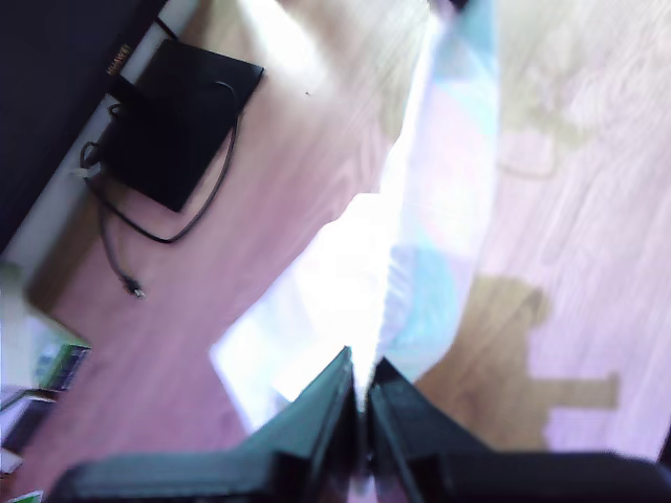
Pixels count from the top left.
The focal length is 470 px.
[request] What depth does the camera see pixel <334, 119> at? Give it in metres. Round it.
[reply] 0.46 m.
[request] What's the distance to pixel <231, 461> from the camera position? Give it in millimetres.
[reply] 57 mm.
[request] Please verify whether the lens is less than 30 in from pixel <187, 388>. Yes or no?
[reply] Yes.
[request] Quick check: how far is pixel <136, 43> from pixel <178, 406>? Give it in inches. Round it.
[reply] 13 in.
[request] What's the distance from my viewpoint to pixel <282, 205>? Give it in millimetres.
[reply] 447 mm.
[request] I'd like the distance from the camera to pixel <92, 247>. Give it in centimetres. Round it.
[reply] 53 cm.
